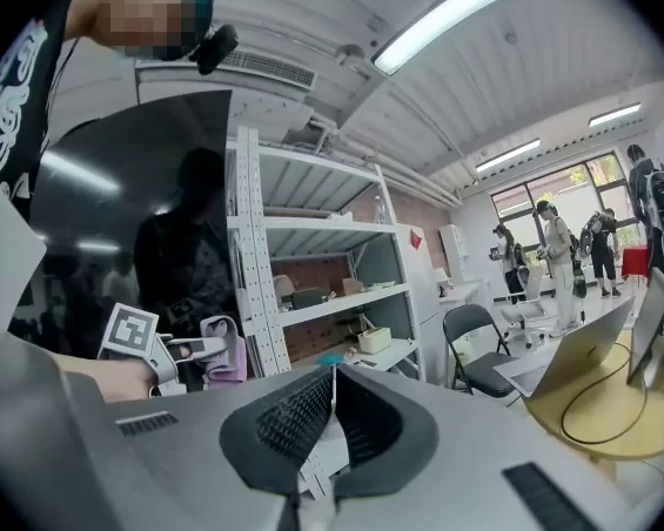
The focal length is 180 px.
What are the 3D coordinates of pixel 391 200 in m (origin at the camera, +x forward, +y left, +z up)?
(2.792, -0.993, 1.097)

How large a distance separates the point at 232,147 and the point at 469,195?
17.302 ft

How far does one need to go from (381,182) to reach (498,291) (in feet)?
14.70

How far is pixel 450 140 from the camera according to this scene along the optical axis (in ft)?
6.41

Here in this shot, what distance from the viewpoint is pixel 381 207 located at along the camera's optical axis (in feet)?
4.34

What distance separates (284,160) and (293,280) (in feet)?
3.11

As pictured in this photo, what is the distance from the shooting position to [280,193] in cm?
131.5

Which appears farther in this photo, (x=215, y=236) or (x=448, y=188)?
(x=448, y=188)

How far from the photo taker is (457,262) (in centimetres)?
322.6

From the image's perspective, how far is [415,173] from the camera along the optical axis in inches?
98.26

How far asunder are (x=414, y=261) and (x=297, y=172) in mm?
1171

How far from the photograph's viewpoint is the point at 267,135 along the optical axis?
4.835 feet

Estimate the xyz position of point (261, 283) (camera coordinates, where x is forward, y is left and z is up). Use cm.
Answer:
(70.6, 29.4, -7.4)

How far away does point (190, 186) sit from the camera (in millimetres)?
315

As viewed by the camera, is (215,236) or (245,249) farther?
(245,249)

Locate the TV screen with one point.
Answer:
(131,233)

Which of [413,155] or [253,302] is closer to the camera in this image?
[253,302]

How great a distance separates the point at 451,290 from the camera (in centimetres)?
221.4
